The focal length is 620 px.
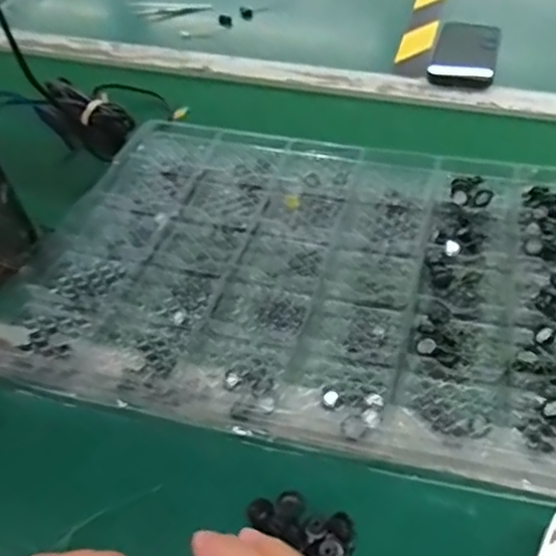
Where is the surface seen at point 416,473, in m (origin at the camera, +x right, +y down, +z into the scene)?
(0.087, 0.122, 0.379)

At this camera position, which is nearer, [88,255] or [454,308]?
[454,308]

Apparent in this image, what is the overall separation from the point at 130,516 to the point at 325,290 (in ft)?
0.687

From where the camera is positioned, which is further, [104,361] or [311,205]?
[311,205]

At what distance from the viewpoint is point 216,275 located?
503mm

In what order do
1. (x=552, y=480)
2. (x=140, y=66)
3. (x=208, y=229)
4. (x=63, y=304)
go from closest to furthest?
(x=552, y=480) → (x=63, y=304) → (x=208, y=229) → (x=140, y=66)

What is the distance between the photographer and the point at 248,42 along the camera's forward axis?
910 millimetres

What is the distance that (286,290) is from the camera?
492 millimetres

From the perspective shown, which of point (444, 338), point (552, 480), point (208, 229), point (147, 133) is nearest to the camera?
point (552, 480)

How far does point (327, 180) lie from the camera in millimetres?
594

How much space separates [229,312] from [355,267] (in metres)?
0.108

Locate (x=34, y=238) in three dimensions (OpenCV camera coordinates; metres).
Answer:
(-0.206, -0.033, 0.557)

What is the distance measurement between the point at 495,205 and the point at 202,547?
40.9 cm

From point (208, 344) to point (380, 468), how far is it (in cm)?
15.1

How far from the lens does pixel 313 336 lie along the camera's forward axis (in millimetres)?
449

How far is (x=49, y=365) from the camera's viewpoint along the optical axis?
0.455 metres

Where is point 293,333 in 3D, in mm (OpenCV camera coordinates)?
(12, 40, 451)

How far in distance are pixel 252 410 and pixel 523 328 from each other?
0.667 feet

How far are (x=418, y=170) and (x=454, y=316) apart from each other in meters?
0.181

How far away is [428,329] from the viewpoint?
43.3cm

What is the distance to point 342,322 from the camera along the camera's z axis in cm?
45.8

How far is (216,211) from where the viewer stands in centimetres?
57.3

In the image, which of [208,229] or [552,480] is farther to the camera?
[208,229]
